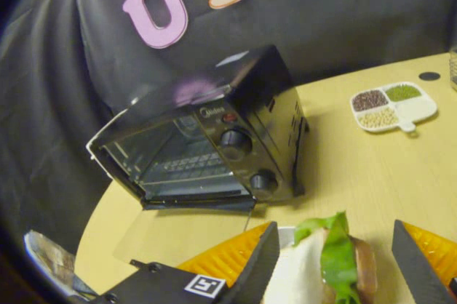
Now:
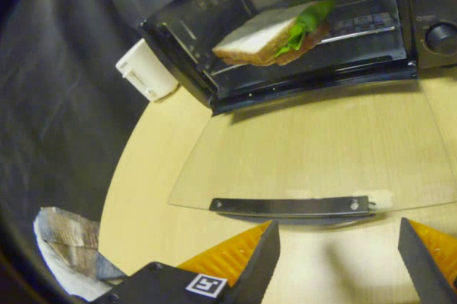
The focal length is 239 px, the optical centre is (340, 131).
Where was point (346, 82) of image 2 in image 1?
[212, 206]
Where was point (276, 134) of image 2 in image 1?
[177, 233]
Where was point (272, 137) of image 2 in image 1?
[175, 235]
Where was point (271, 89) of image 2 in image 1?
[175, 201]
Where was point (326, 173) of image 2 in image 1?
hidden
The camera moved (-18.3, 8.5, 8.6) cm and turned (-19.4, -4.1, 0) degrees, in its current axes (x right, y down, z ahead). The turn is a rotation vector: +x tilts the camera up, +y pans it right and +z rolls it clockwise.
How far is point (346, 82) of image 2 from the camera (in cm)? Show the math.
Same point in image 1: (212, 206)
Lens distortion: too large to triangulate
Estimated depth ~ 27.4 cm
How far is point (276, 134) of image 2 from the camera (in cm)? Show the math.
Same point in image 1: (177, 233)
Lens distortion: too large to triangulate
Estimated depth ~ 29.8 cm
